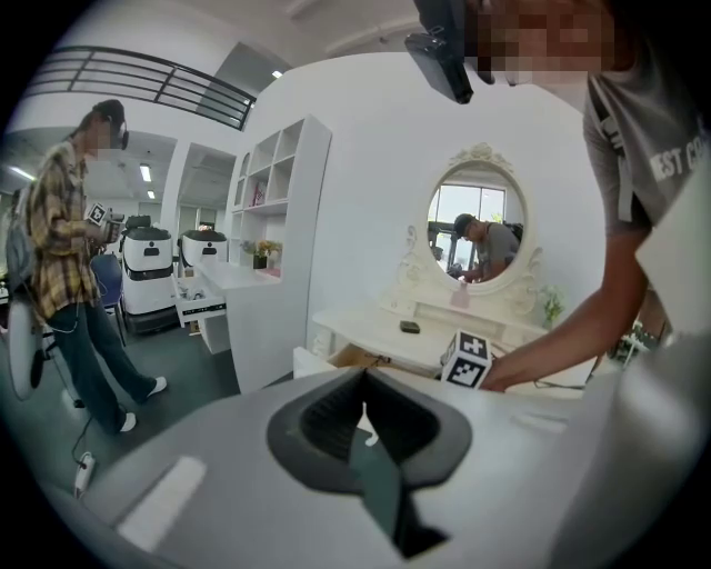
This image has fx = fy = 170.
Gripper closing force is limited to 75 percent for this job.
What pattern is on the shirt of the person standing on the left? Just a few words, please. A plaid check pattern
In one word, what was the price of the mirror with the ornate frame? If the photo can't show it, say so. Unknown
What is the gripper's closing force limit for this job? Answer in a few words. 75 percent
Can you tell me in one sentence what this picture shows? A fisheye view from a gripper shows one person reaching over a white vanity table with an ornate mirror, while another person stands on the left near white shelves and two white machines.
From this vantage point, how far off is the white vanity table at pixel (383, 337)? about 51.1 cm
